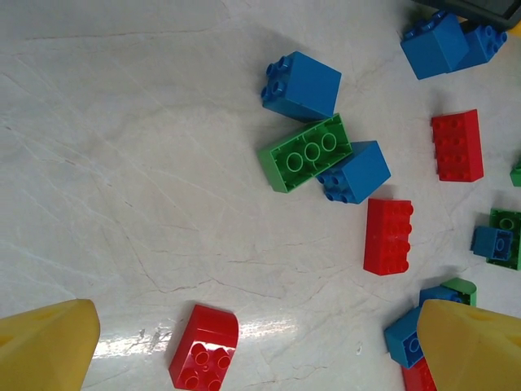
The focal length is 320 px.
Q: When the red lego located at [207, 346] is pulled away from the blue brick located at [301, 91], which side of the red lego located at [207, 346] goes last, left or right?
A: Right
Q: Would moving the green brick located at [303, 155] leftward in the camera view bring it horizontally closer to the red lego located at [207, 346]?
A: Yes
